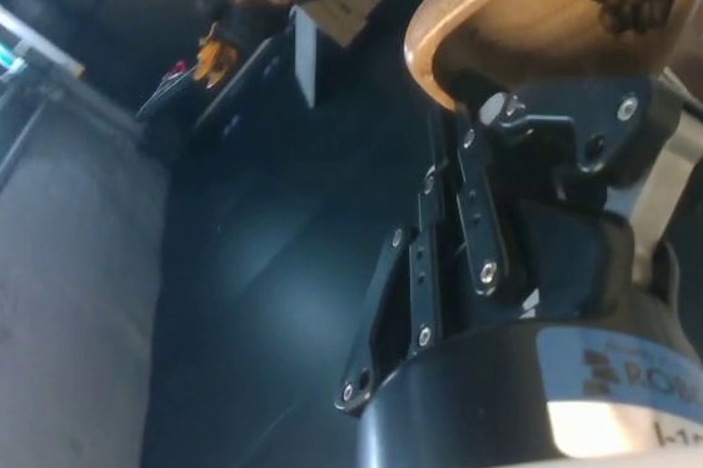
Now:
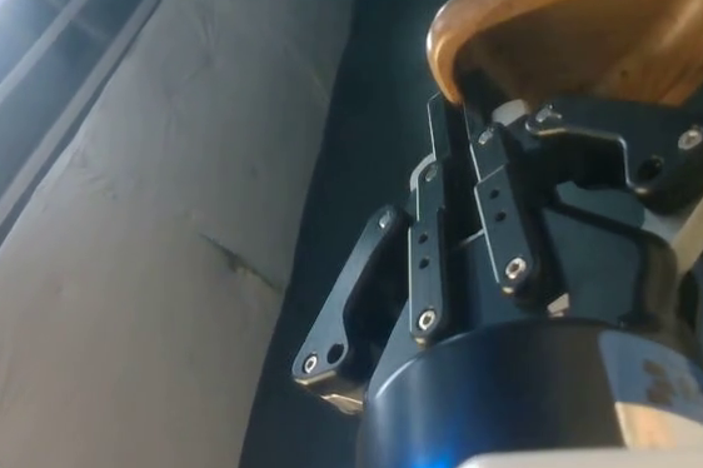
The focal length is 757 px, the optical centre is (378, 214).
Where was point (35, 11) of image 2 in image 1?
out of view
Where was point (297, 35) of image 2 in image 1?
[103, 291]
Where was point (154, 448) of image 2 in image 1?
out of view
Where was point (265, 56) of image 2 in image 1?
[70, 320]
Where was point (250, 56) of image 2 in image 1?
[53, 323]
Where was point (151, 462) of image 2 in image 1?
out of view
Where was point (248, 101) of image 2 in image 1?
[55, 371]
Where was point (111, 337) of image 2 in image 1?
out of view
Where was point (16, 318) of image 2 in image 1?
out of view
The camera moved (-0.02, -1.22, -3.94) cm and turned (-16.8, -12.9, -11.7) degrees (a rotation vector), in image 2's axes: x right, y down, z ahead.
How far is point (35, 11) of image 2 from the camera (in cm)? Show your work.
Match in image 1: out of view, so can't triangulate
Depth by eye ~ 217.8 cm
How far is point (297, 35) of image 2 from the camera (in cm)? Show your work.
Match in image 1: (103, 291)
Lens distortion: small
With the camera's turn undone = (103, 291) rotated by (16.8, 12.9, 11.7) degrees = (293, 30)
Shift in y = 30 - 35 = -5 px, too small to triangulate
Depth by eye ~ 304.6 cm
